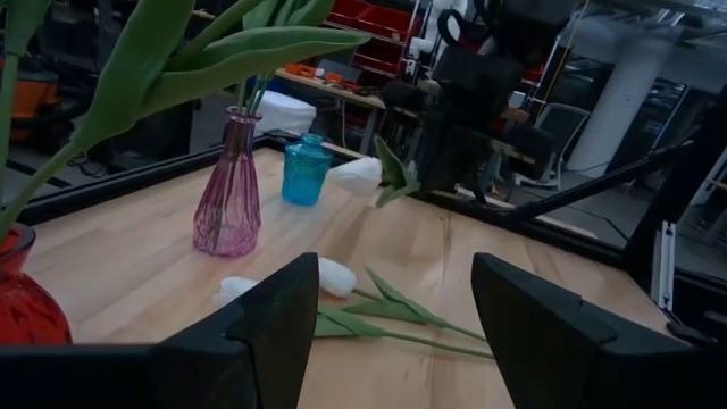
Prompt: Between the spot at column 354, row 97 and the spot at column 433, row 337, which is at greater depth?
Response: Between the spot at column 354, row 97 and the spot at column 433, row 337, the greater distance from the camera belongs to the spot at column 354, row 97.

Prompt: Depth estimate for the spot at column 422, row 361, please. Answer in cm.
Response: The range from the camera to the spot at column 422, row 361 is 31.2 cm.

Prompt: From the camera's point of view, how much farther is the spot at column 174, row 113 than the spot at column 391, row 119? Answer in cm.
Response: The spot at column 174, row 113 is more remote from the camera than the spot at column 391, row 119 by 176.8 cm.

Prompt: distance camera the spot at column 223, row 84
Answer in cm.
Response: The spot at column 223, row 84 sits 13.5 cm from the camera.

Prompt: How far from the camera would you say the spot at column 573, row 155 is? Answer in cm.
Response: The spot at column 573, row 155 is at a depth of 472.5 cm.

